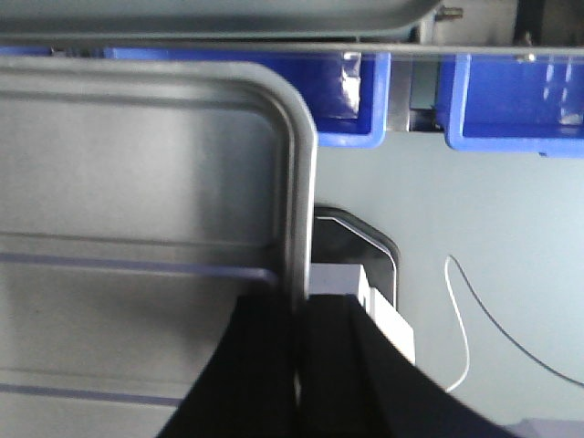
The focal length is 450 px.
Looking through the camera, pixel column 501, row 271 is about 929 millimeters away.
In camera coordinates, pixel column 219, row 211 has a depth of 109 millimeters.
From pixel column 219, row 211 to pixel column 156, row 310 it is 33 millimeters.
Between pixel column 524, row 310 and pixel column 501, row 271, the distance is 103 millimeters.
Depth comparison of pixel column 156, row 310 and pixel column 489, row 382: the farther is pixel column 489, row 382.
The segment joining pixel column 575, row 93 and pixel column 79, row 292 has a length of 718 millimeters.
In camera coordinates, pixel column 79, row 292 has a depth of 118 millimeters.
